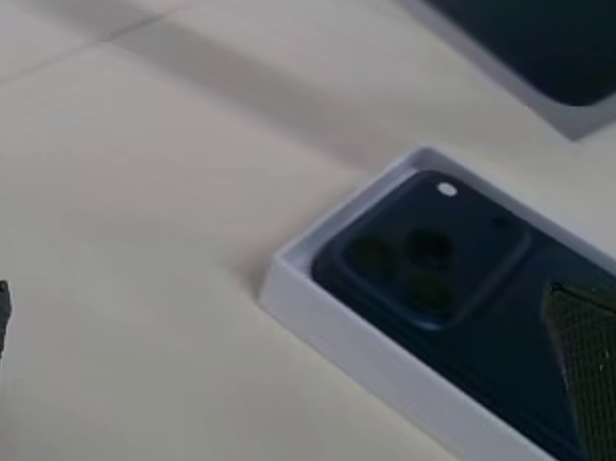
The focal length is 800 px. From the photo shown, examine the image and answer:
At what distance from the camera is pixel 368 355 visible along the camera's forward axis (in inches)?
8.58

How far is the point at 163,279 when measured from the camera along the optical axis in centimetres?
22.4

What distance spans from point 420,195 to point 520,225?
33mm

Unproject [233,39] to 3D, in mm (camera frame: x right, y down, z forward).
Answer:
(-31, -79, 325)

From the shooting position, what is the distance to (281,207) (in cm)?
26.0

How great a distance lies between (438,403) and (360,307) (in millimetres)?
33

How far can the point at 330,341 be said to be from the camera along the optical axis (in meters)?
0.222

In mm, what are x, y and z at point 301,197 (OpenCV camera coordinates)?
(-3, -11, 266)

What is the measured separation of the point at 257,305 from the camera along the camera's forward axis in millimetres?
228

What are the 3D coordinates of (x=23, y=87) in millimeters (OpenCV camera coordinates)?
(-100, -51, 267)

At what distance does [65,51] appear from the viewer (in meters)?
0.289

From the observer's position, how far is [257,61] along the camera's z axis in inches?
12.52

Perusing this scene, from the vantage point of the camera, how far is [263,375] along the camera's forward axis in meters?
0.211

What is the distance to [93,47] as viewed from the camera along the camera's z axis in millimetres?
295

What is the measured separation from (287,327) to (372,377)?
2.7cm
